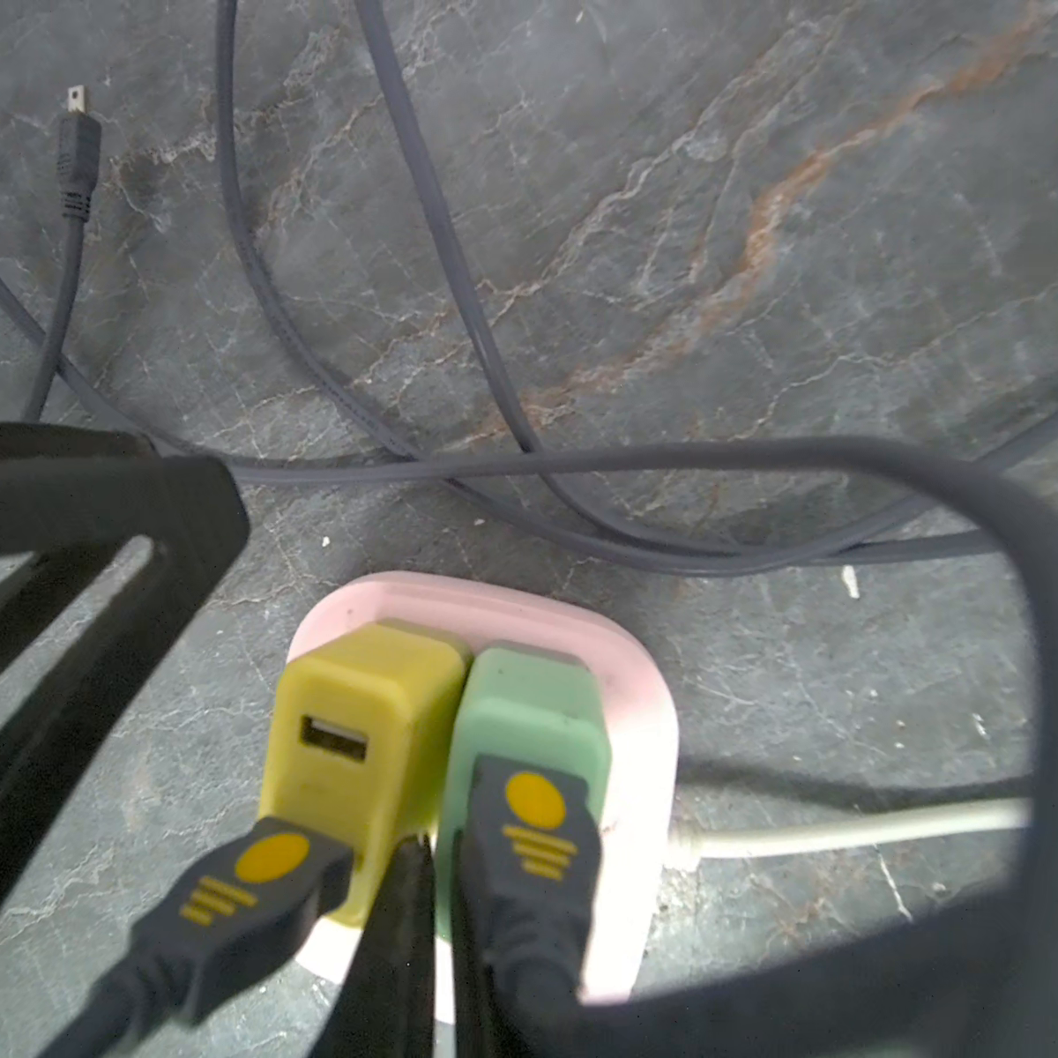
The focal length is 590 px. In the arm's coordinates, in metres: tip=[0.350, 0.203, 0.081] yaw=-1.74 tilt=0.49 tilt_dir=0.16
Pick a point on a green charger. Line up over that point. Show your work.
Green charger: pixel (532, 718)
Going straight down, the gripper lands at: (446, 864)
Error right in the picture ~ 0.014 m
Error up in the picture ~ 0.022 m
Picture right, in the arm's axes = (cos(yaw), sin(yaw)) = (cos(-1.74), sin(-1.74)) = (-0.168, -0.986)
Picture up, in the arm's axes = (-sin(yaw), cos(yaw)) = (0.986, -0.168)
Move = error right * picture right + error up * picture up = 0.014 * (-0.168, -0.986) + 0.022 * (0.986, -0.168) = (0.019, -0.018) m
Goal = tip + move = (0.350, 0.203) + (0.019, -0.018) = (0.369, 0.185) m
Distance to move = sqrt(0.019**2 + (-0.018)**2) = 0.026 m
Lined up before the move (within 0.02 m)? 0.026 >= 0.02, so no
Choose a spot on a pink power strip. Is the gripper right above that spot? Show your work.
Pink power strip: pixel (486, 614)
Going straight down, the gripper lands at: (446, 864)
Error right in the picture ~ 0.001 m
Error up in the picture ~ 0.031 m
Picture right, in the arm's axes = (cos(yaw), sin(yaw)) = (cos(-1.74), sin(-1.74)) = (-0.168, -0.986)
Picture up, in the arm's axes = (-sin(yaw), cos(yaw)) = (0.986, -0.168)
Move = error right * picture right + error up * picture up = 0.001 * (-0.168, -0.986) + 0.031 * (0.986, -0.168) = (0.030, -0.006) m
Goal = tip + move = (0.350, 0.203) + (0.030, -0.006) = (0.380, 0.197) m
Distance to move = sqrt(0.030**2 + (-0.006)**2) = 0.031 m
Lined up (within 0.02 m)? 0.031 >= 0.02, so no
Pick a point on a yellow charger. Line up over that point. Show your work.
Yellow charger: pixel (368, 696)
Going straight down, the gripper lands at: (446, 864)
Error right in the picture ~ -0.014 m
Error up in the picture ~ 0.024 m
Picture right, in the arm's axes = (cos(yaw), sin(yaw)) = (cos(-1.74), sin(-1.74)) = (-0.168, -0.986)
Picture up, in the arm's axes = (-sin(yaw), cos(yaw)) = (0.986, -0.168)
Move = error right * picture right + error up * picture up = -0.014 * (-0.168, -0.986) + 0.024 * (0.986, -0.168) = (0.026, 0.010) m
Goal = tip + move = (0.350, 0.203) + (0.026, 0.010) = (0.376, 0.213) m
Distance to move = sqrt(0.026**2 + 0.010**2) = 0.028 m
Lined up before the move (within 0.02 m)? 0.028 >= 0.02, so no
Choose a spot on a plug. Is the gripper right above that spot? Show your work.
Plug: pixel (80, 130)
Going straight down, the gripper lands at: (446, 864)
Error right in the picture ~ -0.125 m
Error up in the picture ~ 0.162 m
Picture right, in the arm's axes = (cos(yaw), sin(yaw)) = (cos(-1.74), sin(-1.74)) = (-0.168, -0.986)
Picture up, in the arm's axes = (-sin(yaw), cos(yaw)) = (0.986, -0.168)
Move = error right * picture right + error up * picture up = -0.125 * (-0.168, -0.986) + 0.162 * (0.986, -0.168) = (0.181, 0.096) m
Goal = tip + move = (0.350, 0.203) + (0.181, 0.096) = (0.531, 0.299) m
Distance to move = sqrt(0.181**2 + 0.096**2) = 0.205 m
Lined up (within 0.02 m)? 0.205 >= 0.02, so no
